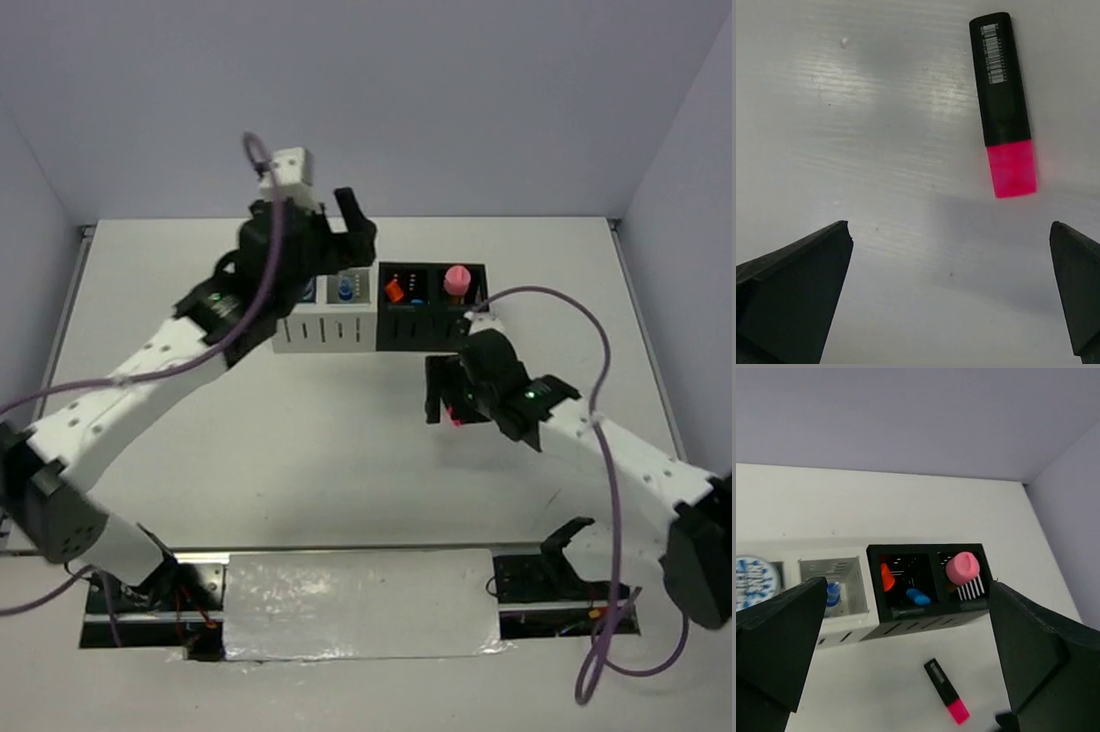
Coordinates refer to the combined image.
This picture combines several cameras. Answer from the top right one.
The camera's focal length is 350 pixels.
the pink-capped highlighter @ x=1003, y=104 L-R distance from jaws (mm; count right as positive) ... 28
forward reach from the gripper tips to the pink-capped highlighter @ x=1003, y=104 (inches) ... 3
